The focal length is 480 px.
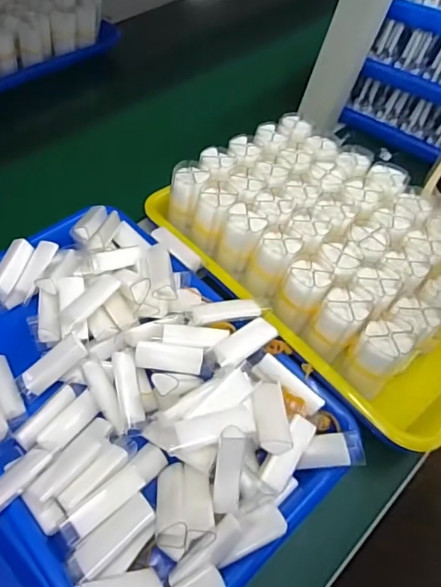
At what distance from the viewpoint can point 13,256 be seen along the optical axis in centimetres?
41.6

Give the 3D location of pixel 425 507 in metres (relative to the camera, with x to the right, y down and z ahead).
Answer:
(0.236, 0.258, 0.664)

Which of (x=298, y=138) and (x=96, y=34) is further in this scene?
(x=96, y=34)

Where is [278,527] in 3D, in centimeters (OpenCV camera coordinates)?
(3.2, 14.8, 32.6)

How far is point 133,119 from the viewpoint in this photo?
2.515ft

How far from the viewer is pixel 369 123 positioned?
0.69 m

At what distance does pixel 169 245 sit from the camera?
46.1 cm

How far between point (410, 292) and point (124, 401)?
248 mm

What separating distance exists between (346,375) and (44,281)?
26.4 cm

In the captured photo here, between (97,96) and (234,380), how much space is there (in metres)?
0.56

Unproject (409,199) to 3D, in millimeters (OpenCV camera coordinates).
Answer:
(170, -91, 501)

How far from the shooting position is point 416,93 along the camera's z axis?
2.135 ft

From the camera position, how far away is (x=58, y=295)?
39.6cm

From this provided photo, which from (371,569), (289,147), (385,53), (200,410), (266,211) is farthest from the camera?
(371,569)

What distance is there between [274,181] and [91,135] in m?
0.37

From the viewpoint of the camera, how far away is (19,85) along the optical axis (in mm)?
636

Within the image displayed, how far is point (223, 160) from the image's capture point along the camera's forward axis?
0.49 m

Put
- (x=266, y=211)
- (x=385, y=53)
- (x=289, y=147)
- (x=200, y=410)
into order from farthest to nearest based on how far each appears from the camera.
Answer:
(x=385, y=53) > (x=289, y=147) > (x=266, y=211) > (x=200, y=410)

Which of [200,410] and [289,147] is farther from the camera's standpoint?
[289,147]

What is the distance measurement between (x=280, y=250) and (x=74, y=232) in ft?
0.62

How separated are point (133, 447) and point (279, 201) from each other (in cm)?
25.9

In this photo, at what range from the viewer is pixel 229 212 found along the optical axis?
0.44 meters
